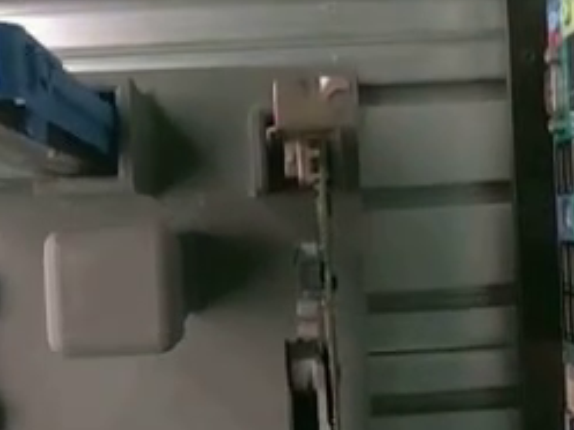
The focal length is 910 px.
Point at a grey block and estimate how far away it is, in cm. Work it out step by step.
Pixel: (114, 276)
Edge pixels: (47, 293), (181, 285)
Size in the image = √((181 - 47)² + (293 - 285)²) = 134 px
Physical size ≈ 3.0 cm
Depth = focal length · physical size / size in the image = 910 · 3.0 / 134 = 20.4 cm
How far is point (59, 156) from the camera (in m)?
0.26
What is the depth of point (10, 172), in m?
0.29
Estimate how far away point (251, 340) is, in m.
0.34
